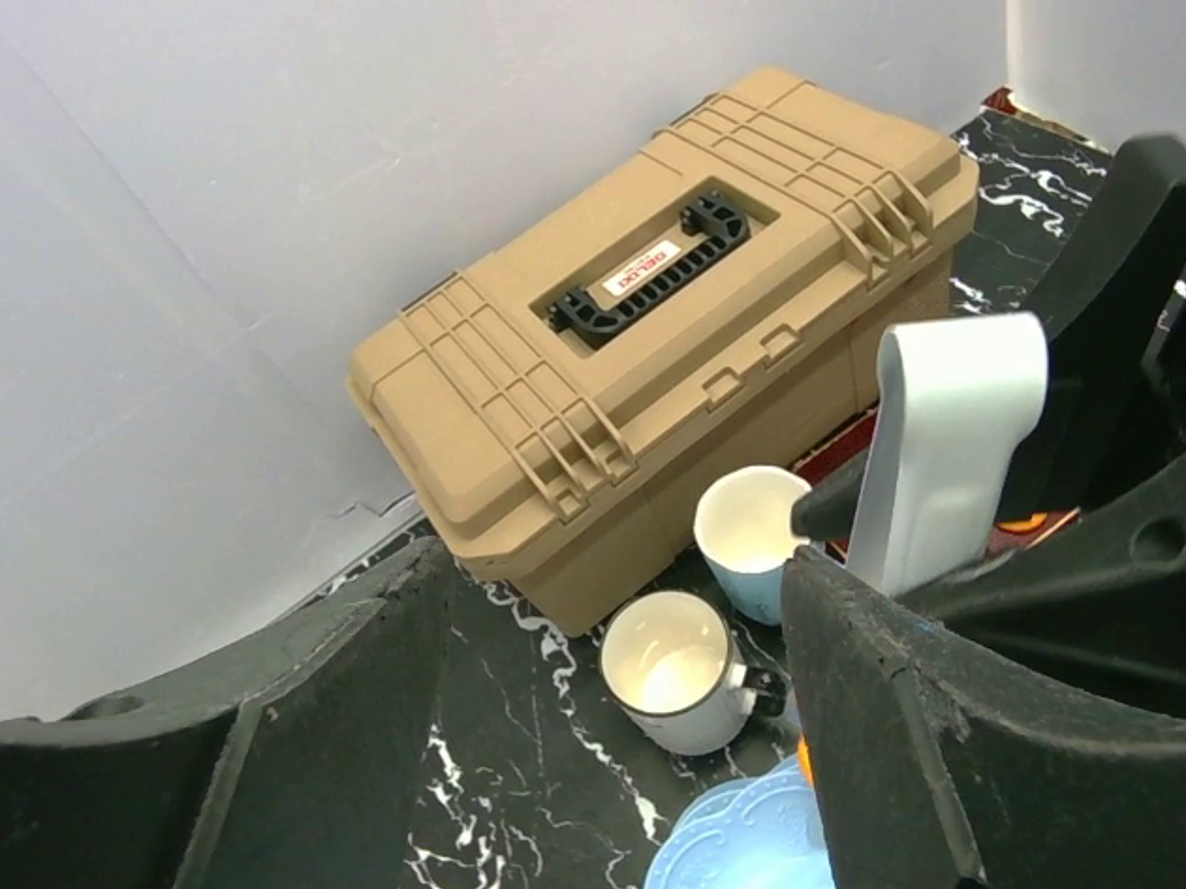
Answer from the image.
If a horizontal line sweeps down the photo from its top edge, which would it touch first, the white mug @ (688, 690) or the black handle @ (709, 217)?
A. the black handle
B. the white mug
A
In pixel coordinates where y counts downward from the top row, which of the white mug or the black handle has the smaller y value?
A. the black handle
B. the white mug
A
